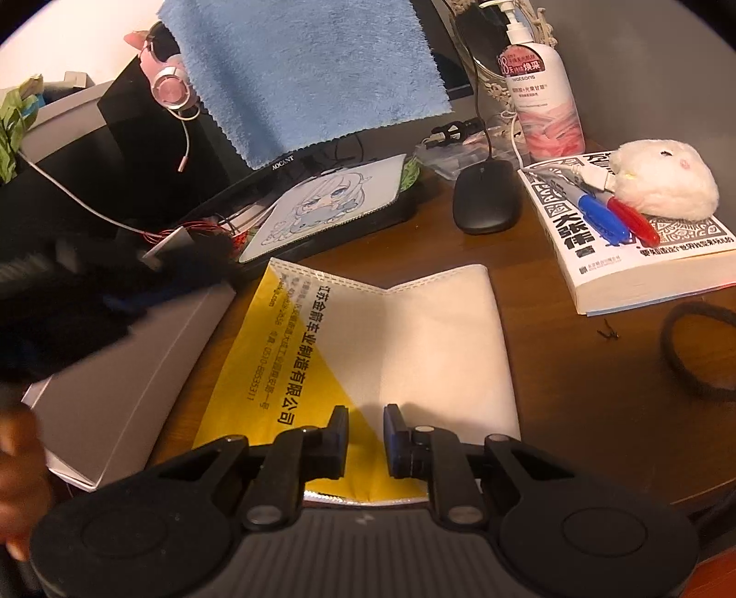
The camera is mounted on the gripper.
the spot at 225,71 depth beyond the grey box @ 129,368 (inches) ... 3.7
camera proximity the mouse @ 485,198 vs the wooden desk @ 575,391 ... wooden desk
z offset the lotion bottle @ 543,92 from the thick book @ 644,262 (inches) ... 4.5
the shopping bag @ 414,350 observed depth (inches) ... 7.2
the spot at 118,351 depth value (inches) ... 9.6
real distance the mouse @ 485,198 to the thick book @ 644,262 (inches) ... 6.4
farther from viewpoint the spot at 208,86 vs the spot at 578,92 ... spot at 208,86
